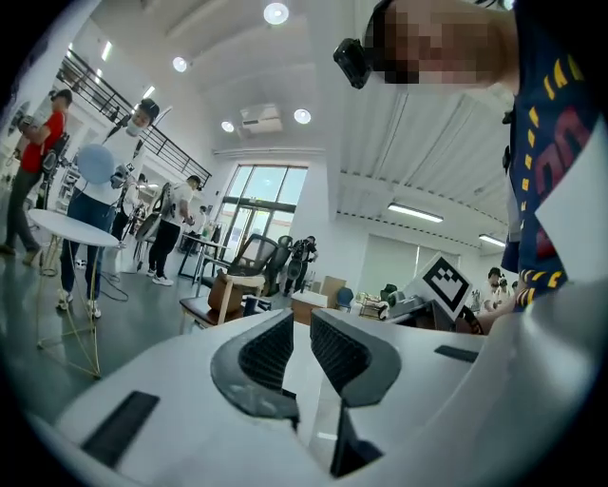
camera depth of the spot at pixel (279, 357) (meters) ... 0.08
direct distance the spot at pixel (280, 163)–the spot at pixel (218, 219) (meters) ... 3.37
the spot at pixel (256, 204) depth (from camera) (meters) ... 5.17
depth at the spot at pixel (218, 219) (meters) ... 5.30
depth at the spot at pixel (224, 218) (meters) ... 5.27
